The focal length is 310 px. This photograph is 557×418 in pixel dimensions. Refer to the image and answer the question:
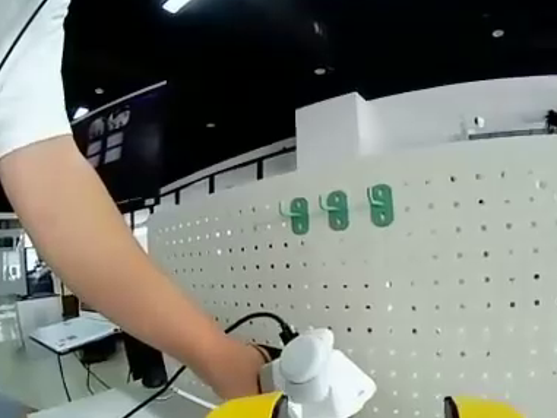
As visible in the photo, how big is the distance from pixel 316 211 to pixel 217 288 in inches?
8.32

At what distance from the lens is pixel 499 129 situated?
6.048 ft

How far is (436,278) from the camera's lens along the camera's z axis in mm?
272

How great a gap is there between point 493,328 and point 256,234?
0.31m

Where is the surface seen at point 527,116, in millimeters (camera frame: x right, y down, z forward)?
(2116, -945, 2025)

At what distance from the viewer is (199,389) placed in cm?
50.2

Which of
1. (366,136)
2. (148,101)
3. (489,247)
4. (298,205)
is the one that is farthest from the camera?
(366,136)

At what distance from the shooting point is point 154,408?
1.566 ft

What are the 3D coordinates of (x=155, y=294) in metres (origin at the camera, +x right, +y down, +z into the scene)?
(-0.100, 0.062, 0.226)

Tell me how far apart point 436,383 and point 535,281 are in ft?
0.50

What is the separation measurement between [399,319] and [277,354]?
13.4 cm

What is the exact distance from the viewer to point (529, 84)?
2000mm

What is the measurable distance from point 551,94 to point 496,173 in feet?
9.57

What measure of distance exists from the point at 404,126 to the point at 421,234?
9.322ft

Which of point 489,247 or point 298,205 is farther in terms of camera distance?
point 298,205

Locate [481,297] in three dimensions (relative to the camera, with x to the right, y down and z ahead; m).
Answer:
(0.193, 0.083, 0.242)

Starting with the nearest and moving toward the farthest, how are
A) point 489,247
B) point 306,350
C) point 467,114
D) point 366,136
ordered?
point 306,350 → point 489,247 → point 467,114 → point 366,136

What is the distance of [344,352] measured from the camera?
328 mm

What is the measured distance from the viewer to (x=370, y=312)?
312mm

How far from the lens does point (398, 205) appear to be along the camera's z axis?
11.95 inches

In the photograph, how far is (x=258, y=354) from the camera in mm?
259

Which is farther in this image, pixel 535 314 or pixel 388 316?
pixel 388 316

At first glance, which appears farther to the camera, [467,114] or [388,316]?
[467,114]
